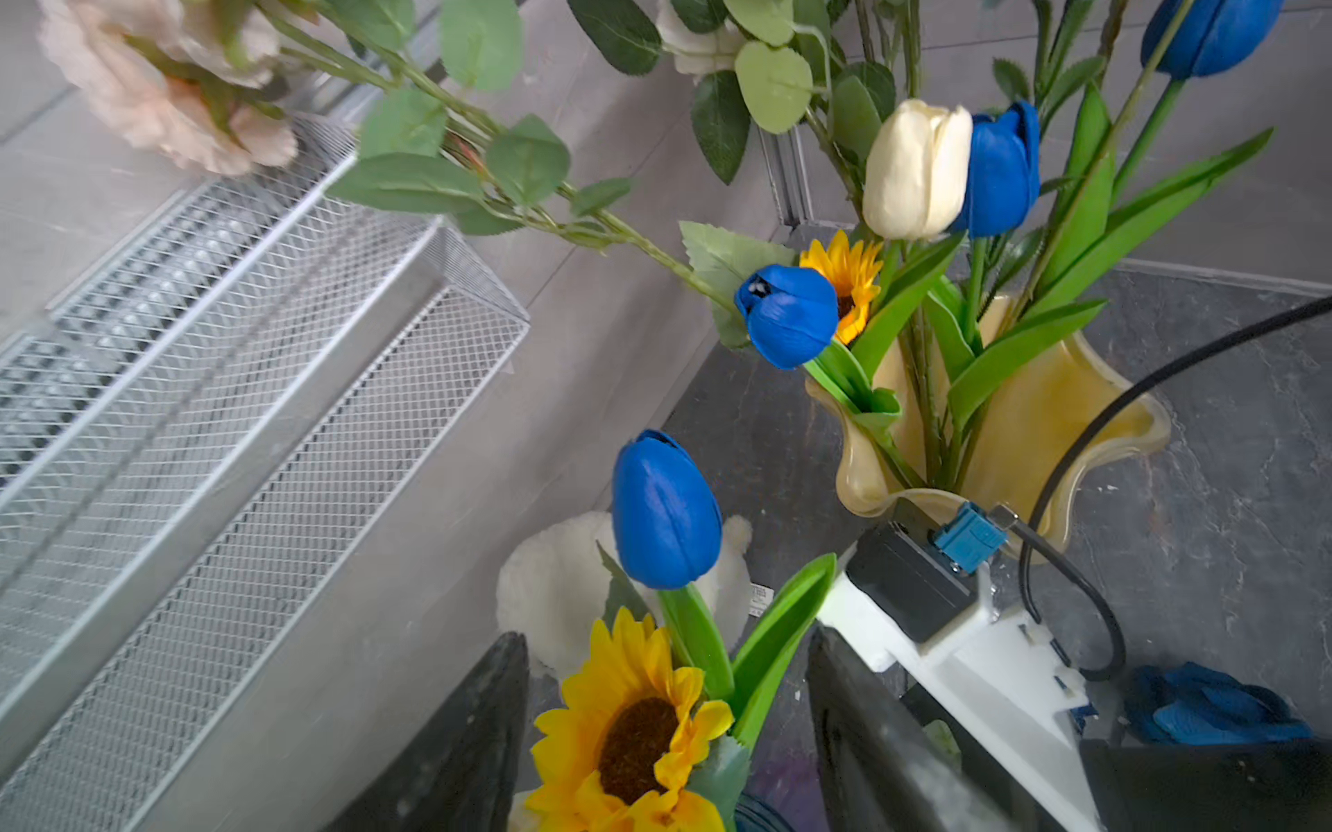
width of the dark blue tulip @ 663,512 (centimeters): 2.9
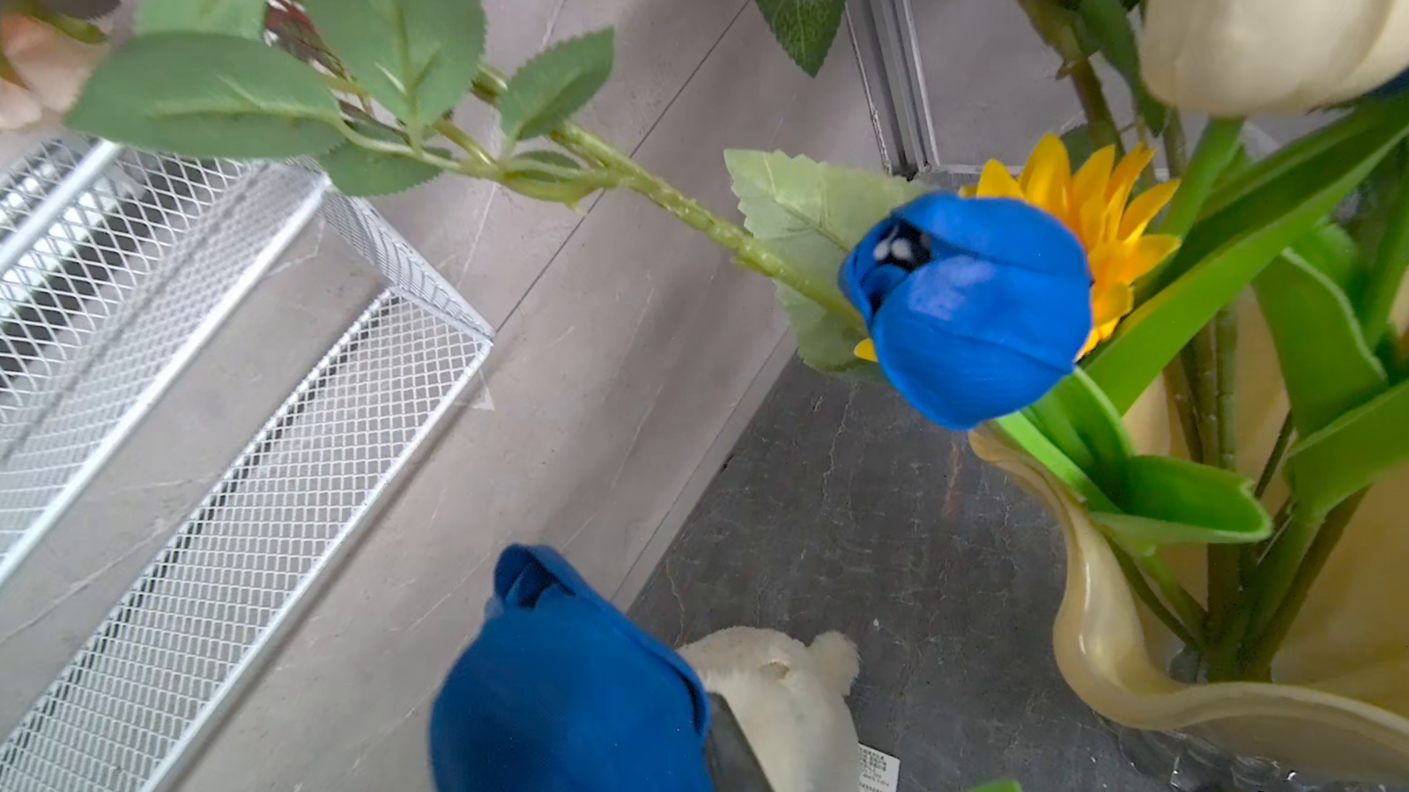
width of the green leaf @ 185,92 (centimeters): 2.5
